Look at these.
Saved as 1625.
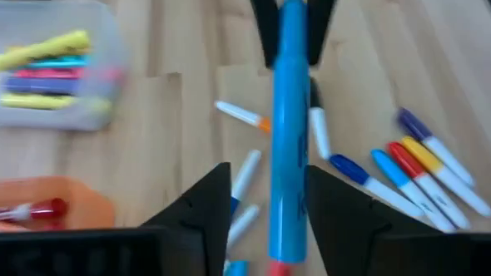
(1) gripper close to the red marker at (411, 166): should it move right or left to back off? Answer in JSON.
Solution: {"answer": "left"}
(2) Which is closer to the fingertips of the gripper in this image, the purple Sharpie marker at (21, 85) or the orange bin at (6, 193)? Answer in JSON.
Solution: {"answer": "orange bin"}
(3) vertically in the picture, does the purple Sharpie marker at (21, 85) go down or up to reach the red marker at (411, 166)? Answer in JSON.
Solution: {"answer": "down"}
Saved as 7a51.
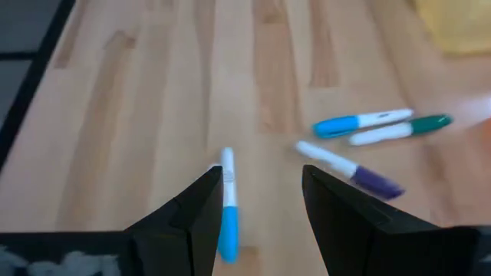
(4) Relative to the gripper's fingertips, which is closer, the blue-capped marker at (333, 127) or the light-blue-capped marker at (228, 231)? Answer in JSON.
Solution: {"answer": "light-blue-capped marker"}
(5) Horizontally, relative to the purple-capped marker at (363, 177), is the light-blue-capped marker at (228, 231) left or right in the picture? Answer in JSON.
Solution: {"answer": "left"}
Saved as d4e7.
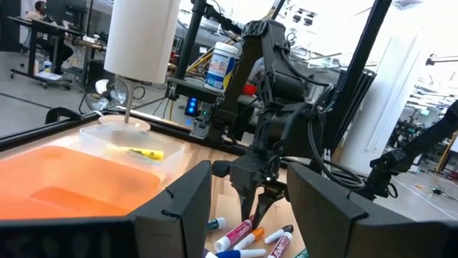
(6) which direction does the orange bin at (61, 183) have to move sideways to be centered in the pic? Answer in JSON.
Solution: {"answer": "right"}
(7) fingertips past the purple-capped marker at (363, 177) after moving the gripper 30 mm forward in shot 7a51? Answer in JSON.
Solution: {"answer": false}
